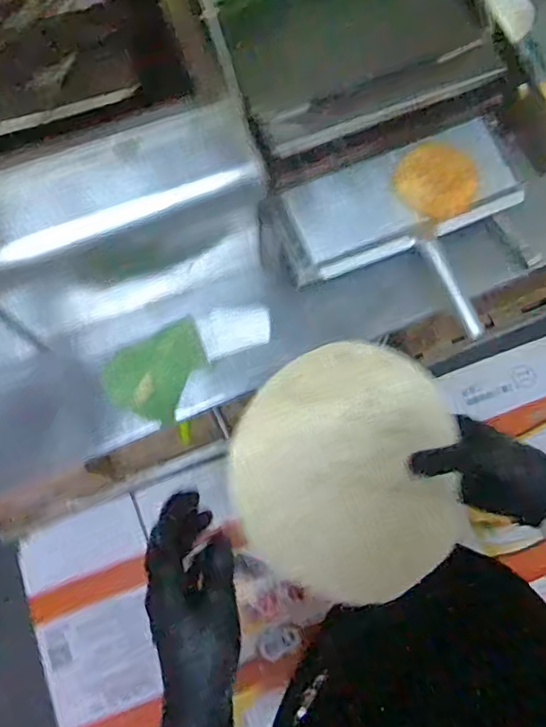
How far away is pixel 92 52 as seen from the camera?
61.1cm

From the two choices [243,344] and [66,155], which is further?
[243,344]

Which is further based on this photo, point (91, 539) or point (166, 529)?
point (91, 539)

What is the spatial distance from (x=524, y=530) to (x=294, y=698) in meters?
0.235

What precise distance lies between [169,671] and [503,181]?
73.7 centimetres

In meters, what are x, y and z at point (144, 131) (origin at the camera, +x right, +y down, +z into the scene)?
(-0.129, -0.233, 0.572)

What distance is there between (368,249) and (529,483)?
377 mm

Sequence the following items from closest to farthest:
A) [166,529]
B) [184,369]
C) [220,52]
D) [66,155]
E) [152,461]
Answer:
[166,529] < [66,155] < [220,52] < [184,369] < [152,461]

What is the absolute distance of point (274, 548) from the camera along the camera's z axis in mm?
490

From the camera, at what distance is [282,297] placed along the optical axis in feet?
2.634

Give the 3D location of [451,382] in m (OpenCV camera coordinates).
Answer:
(0.498, 0.053, 1.593)

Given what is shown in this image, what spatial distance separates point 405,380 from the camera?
498mm

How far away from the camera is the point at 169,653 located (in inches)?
16.18

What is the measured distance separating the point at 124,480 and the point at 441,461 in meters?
1.068

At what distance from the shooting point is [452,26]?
881mm

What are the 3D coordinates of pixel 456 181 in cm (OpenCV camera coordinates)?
(24.2, -24.0, 75.1)

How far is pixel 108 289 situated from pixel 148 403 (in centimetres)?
17.4

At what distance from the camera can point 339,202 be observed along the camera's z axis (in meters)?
0.765

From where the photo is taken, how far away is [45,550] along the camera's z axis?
1.484 meters

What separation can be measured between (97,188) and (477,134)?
532 millimetres

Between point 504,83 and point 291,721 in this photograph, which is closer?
point 291,721

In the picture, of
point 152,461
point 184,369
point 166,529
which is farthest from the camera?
point 152,461

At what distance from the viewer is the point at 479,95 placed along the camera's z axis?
78.2 centimetres
